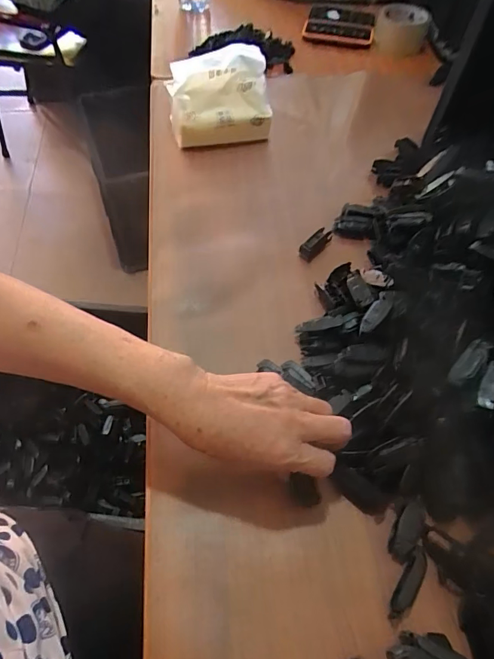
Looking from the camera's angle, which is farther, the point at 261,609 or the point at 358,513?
the point at 358,513

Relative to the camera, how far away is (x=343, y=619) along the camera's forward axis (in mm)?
301

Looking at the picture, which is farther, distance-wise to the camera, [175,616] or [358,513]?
[358,513]

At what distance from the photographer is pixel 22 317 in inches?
11.76

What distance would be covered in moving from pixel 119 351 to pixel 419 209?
0.410 m

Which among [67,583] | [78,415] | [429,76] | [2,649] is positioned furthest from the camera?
[78,415]

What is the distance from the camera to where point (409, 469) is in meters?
0.349

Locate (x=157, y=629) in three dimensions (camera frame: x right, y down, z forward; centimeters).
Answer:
(-6.6, 22.1, 29.0)

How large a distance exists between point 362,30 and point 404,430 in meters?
0.884

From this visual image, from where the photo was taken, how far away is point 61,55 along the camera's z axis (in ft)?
4.819

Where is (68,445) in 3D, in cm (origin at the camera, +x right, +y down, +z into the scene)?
(-38.5, 25.1, 88.3)

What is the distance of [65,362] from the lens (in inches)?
11.79

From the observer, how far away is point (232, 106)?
25.37 inches

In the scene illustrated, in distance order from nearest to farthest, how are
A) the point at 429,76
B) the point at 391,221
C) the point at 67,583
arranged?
the point at 67,583
the point at 391,221
the point at 429,76

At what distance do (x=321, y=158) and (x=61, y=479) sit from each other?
30.35 inches

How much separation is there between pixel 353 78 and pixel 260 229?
0.454 metres

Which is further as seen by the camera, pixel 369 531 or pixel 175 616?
pixel 369 531

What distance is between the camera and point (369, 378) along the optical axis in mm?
403

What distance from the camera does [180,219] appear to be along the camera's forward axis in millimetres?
559

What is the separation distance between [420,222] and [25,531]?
0.553 meters

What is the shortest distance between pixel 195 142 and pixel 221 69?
0.100m

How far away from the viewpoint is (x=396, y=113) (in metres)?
0.754

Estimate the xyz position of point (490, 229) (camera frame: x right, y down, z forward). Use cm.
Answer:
(26.2, -10.4, 49.7)
